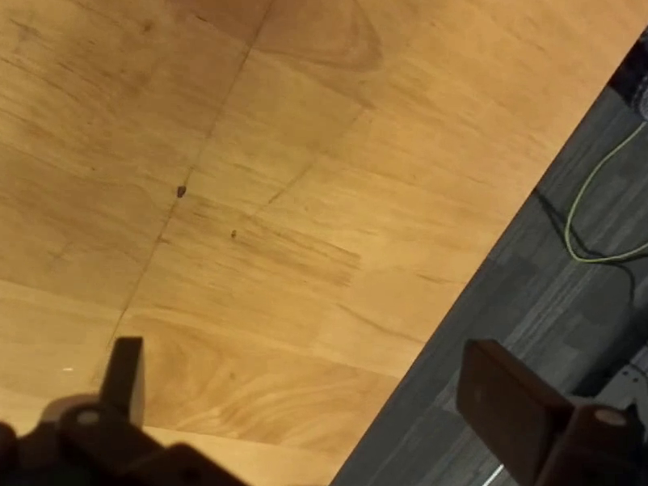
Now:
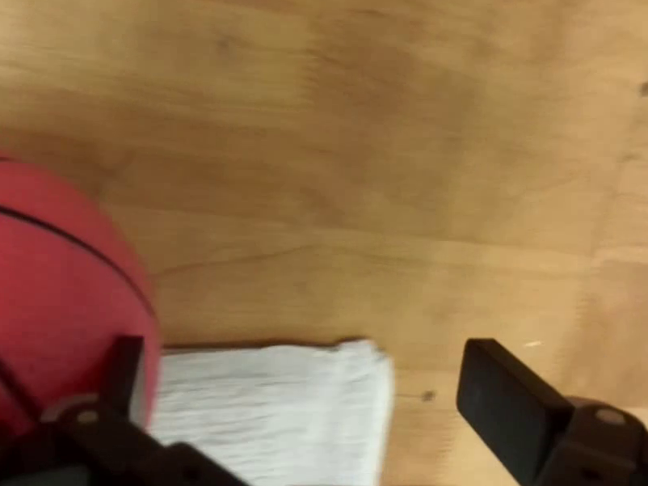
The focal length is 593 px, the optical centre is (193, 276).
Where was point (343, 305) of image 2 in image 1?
out of view
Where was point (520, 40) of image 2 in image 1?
[68, 131]
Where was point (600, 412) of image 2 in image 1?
on the gripper
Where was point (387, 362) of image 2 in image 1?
out of view
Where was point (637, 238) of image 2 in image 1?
[165, 303]
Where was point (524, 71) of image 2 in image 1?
[71, 156]
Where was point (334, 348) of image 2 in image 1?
out of view
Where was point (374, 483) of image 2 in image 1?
out of view
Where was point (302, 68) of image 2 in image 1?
out of view
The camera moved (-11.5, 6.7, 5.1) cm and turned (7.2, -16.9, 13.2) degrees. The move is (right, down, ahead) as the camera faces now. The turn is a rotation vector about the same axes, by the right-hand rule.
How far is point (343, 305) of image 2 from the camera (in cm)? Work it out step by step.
In image 1: out of view, so can't triangulate
Depth by eye: about 25.9 cm
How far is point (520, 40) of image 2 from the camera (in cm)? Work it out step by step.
In image 1: (68, 131)
Lens distortion: small
Corrected for the turn = (68, 131) rotated by (-7.2, 16.9, -13.2) degrees = (224, 221)
Shift in x = 224 - 520 = -296 px
Pixels from centre = 224 - 193 = 31 px
Depth = (focal length * move right - pixels from centre * move ahead) / shift = (593 * (-11.5) - 31 * 5.1) / (-296) = (-6819.5 - 158.1) / (-296) = -6977.6 / (-296) = 23.6 cm
